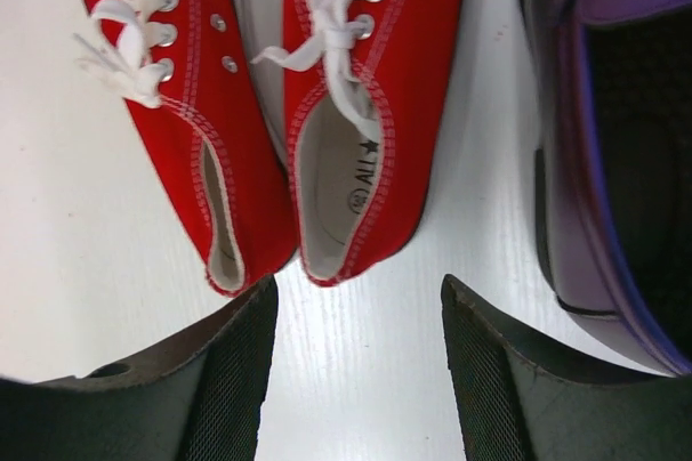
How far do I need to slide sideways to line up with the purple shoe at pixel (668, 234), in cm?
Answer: right by 12.8
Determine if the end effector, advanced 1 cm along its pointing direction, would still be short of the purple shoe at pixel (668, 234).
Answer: yes
